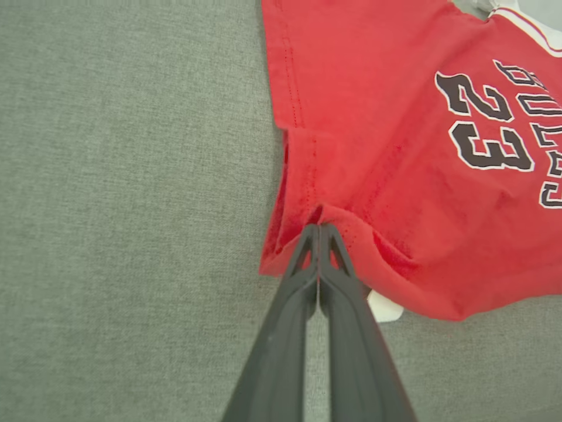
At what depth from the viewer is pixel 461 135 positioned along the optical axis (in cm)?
18.8

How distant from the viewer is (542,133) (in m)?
0.213

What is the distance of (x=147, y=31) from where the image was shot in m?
0.166

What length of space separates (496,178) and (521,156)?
0.043 metres

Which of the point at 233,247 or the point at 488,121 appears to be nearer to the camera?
the point at 233,247

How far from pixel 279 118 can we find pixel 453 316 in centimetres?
14.7

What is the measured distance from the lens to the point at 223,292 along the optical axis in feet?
0.454

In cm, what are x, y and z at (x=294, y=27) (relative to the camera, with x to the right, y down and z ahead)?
(0.8, -12.4, 18.8)

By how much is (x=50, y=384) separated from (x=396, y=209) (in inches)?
7.04

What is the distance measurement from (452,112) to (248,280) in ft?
0.600

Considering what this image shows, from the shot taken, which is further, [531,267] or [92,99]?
[531,267]

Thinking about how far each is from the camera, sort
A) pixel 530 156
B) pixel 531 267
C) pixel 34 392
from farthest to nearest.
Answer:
pixel 530 156, pixel 531 267, pixel 34 392

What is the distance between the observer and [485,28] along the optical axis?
0.239 m

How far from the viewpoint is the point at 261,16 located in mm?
190

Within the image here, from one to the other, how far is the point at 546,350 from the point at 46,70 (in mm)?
341

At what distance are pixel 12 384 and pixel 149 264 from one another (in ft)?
0.219

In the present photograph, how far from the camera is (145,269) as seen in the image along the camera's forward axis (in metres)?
0.134

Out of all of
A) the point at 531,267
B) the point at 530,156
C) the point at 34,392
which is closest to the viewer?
the point at 34,392

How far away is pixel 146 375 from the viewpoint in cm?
12.9

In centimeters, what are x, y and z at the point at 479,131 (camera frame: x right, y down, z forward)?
(14.6, -5.9, 19.4)

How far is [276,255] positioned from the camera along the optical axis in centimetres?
13.8

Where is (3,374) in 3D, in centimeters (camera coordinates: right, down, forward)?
(-10.8, 6.4, 11.9)

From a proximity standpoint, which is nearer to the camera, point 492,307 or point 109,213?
point 109,213
